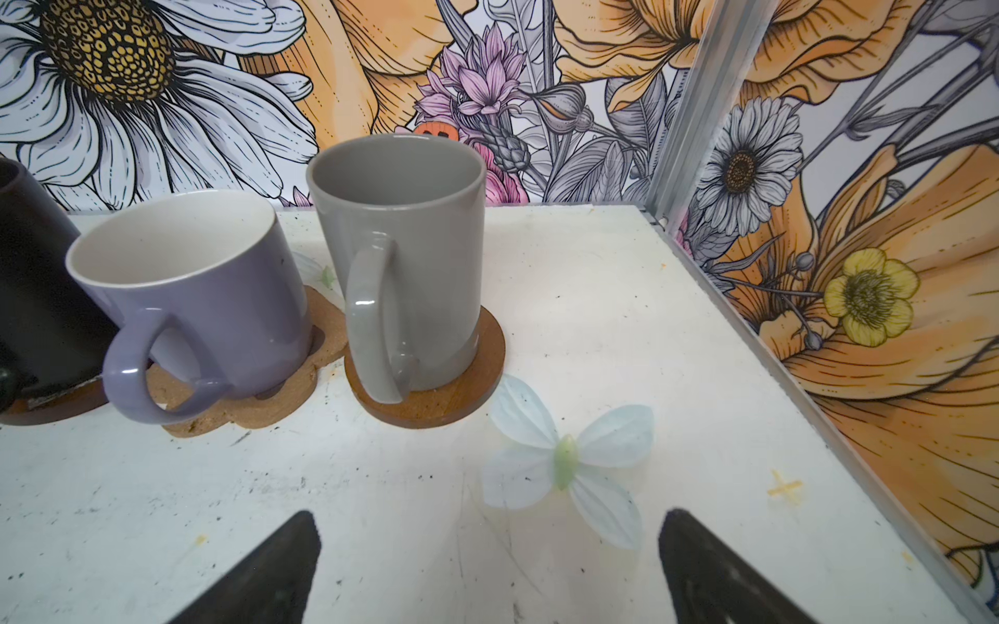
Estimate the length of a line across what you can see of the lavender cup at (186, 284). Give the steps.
True size ≈ 11.2 cm
Opposite edges: (157, 197), (224, 398)
Size in pixels = √((224 − 157)² + (398 − 197)²) = 212 px
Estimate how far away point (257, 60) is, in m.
0.328
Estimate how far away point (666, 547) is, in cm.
9.0
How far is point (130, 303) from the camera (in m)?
0.150
